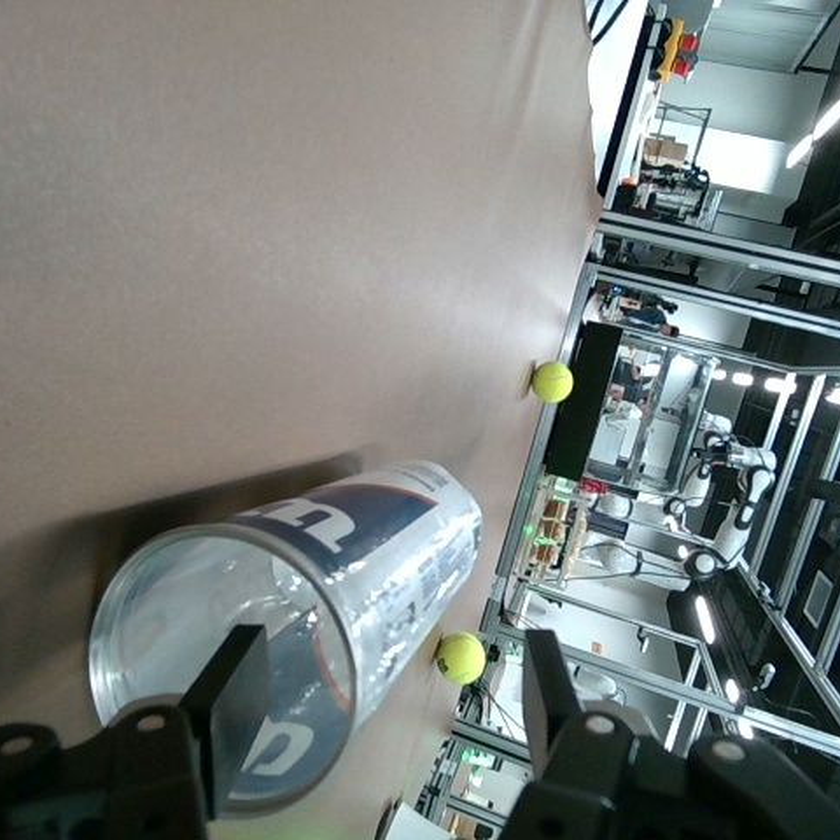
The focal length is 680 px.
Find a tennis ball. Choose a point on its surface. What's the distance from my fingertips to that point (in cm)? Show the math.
Where the fingertips would meet: pixel (395, 684), depth ≈ 16.4 cm
Tennis ball: pixel (461, 655), depth ≈ 91.7 cm
Ahead = object depth - fingertip depth = 91.7 - 16.4 = 75.3 cm
Right of the fingertips ≈ 4.2 cm
Down from the fingertips ≈ 24.6 cm
Straight-line distance = sqrt(ahead^2 + right^2 + down^2) = sqrt(75.3^2 + 4.2^2 + 24.6^2) = 79.3 cm
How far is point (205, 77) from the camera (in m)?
0.16
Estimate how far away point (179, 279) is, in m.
0.17
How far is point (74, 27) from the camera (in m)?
0.12
